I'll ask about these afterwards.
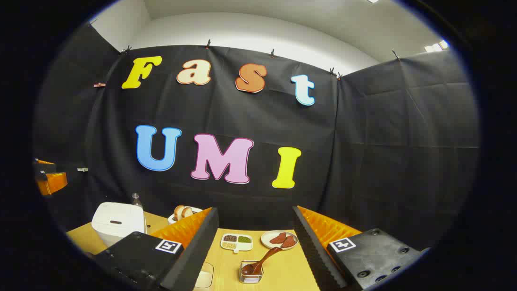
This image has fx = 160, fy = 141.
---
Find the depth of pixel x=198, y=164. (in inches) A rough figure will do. 33
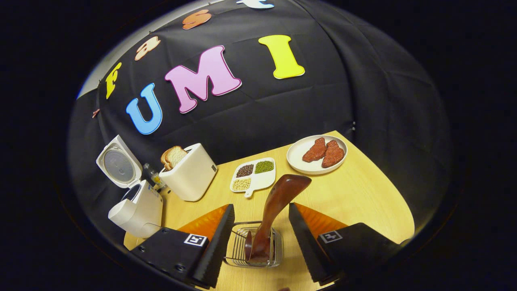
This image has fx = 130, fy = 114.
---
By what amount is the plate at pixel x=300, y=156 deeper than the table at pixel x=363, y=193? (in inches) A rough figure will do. 8
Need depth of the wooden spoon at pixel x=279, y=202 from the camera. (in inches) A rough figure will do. 5
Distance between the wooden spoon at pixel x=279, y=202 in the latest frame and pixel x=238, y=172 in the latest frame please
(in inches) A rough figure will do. 14
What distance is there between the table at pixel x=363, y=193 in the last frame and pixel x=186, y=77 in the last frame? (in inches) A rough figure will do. 33
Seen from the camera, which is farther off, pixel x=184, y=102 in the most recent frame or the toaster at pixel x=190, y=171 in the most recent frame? pixel x=184, y=102 in the most recent frame
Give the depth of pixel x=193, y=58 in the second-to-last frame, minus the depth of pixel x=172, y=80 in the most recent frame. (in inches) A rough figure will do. 16
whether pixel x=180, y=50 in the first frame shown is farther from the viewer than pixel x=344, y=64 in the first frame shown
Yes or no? No
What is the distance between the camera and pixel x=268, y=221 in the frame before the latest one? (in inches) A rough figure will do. 36
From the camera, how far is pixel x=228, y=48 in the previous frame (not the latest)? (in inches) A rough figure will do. 38
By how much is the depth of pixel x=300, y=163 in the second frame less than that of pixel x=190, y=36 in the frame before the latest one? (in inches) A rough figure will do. 19
